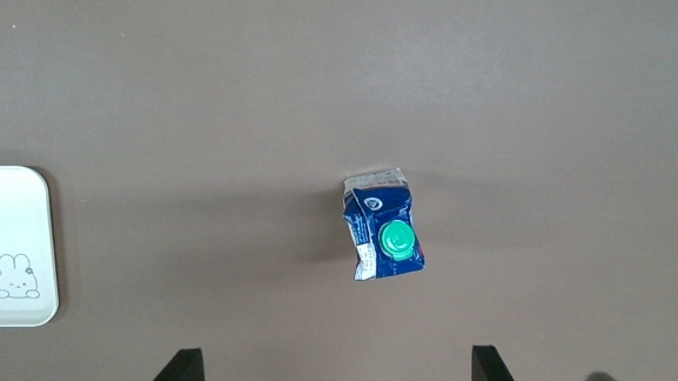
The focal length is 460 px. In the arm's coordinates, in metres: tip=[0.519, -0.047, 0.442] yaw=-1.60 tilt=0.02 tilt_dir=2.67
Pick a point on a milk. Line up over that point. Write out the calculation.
Milk: pixel (383, 235)
Spot straight below the gripper: (356, 217)
Gap right in the image ≈ 0.024 m
Gap up in the image ≈ -0.015 m
Image right, in the arm's axes = (cos(yaw), sin(yaw)) = (cos(-1.60), sin(-1.60)) = (-0.029, -1.000)
Image up, in the arm's axes = (-sin(yaw), cos(yaw)) = (1.000, -0.029)
Move = gap right · image right + gap up · image up = 0.024 · (-0.029, -1.000) + (-0.015) · (1.000, -0.029) = (-0.016, -0.024) m
Target = tip + move = (0.519, -0.047) + (-0.016, -0.024) = (0.503, -0.071) m
Distance to move = √((-0.016)² + (-0.024)²) = 0.029 m
Lined up to begin with (within 0.02 m)? 0.029 ≥ 0.02, so no
